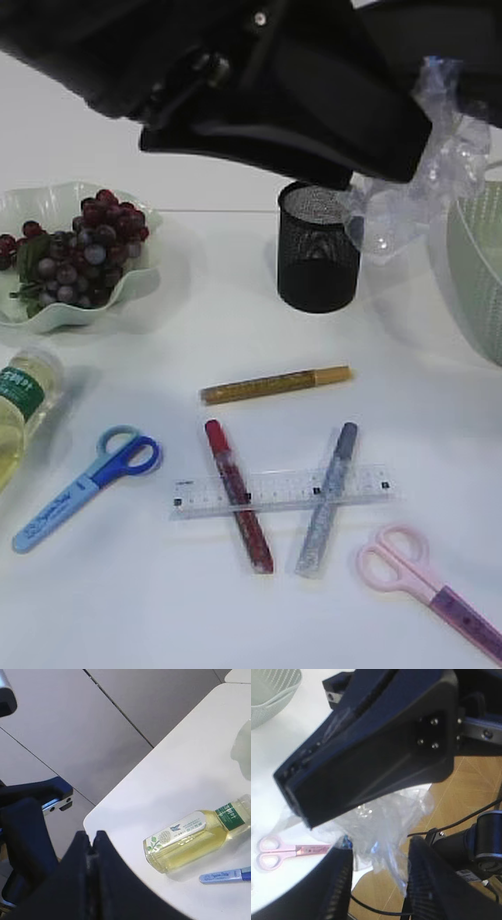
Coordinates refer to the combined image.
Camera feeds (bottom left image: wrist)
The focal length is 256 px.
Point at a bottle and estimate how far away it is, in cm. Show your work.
Location: (198, 830)
Endpoints: (192, 813), (212, 851)
Span in the image = √((212 − 192)² + (851 − 813)²) = 43 px
Real span ≈ 7.5 cm
Distance from the camera = focal length × real span / span in the image = 256 × 7.5 / 43 = 44.7 cm
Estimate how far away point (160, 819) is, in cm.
62.0
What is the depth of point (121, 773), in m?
1.439
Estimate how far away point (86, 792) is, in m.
1.464
